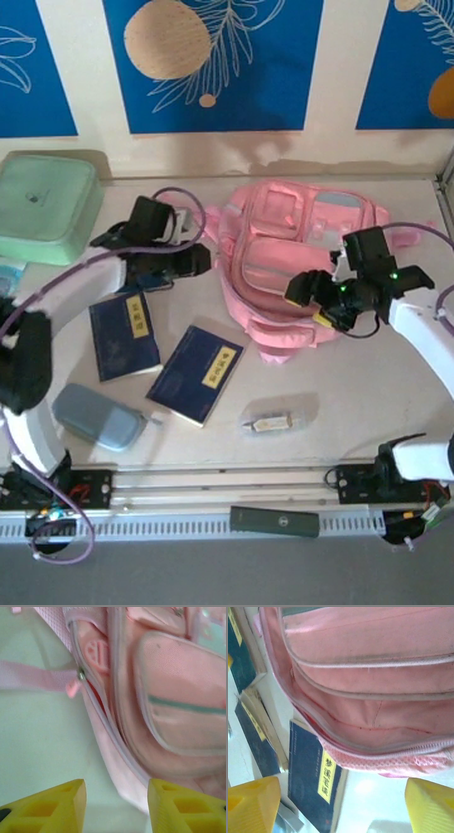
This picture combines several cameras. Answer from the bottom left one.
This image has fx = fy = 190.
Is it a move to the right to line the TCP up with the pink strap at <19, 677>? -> No.
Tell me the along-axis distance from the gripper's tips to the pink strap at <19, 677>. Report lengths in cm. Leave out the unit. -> 11.8
